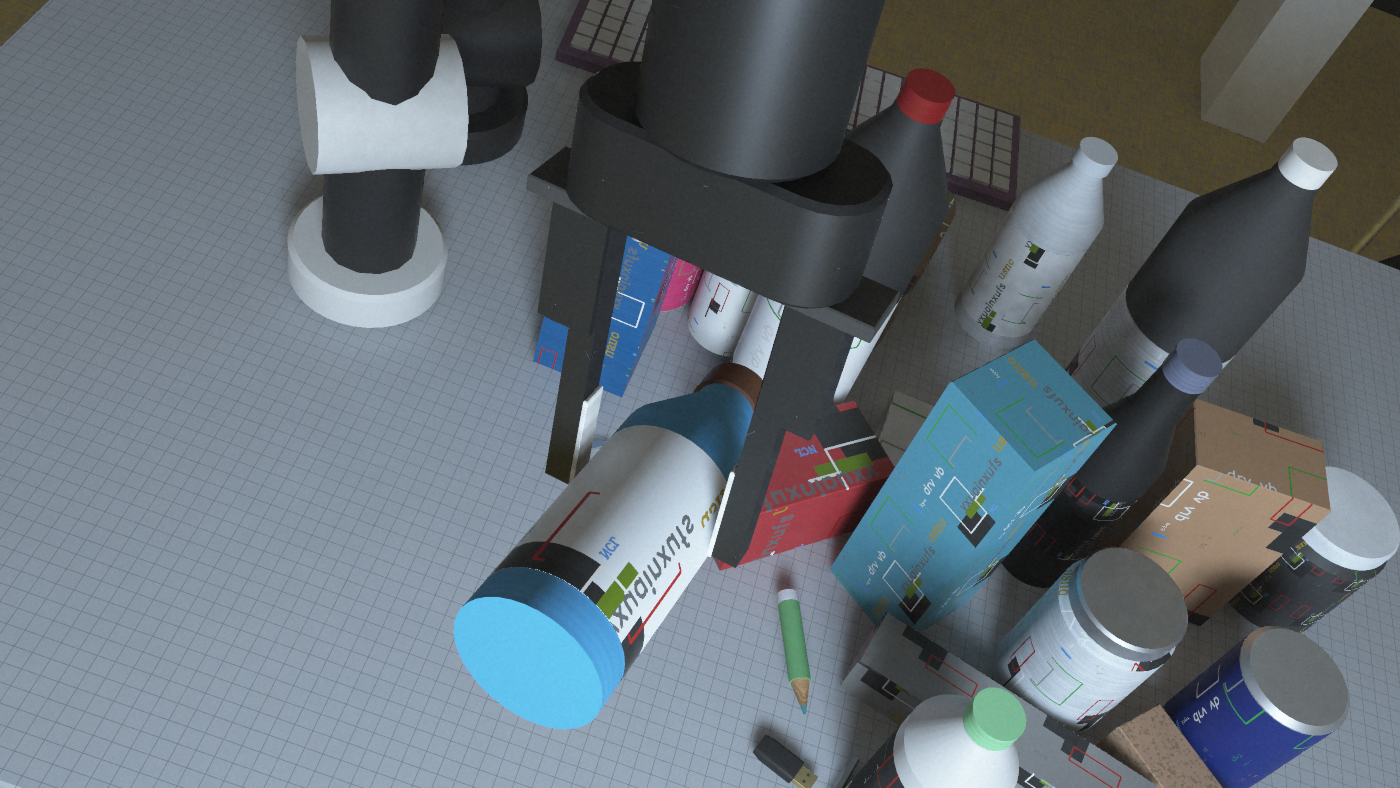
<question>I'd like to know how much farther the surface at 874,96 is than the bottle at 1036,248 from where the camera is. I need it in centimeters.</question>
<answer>22.4</answer>
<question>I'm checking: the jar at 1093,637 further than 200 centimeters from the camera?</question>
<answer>no</answer>
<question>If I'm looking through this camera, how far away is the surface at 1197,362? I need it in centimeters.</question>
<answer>80.0</answer>
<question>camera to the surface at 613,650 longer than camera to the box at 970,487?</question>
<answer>no</answer>
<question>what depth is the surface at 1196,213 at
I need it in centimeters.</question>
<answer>87.4</answer>
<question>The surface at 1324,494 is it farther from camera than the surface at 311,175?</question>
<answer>no</answer>
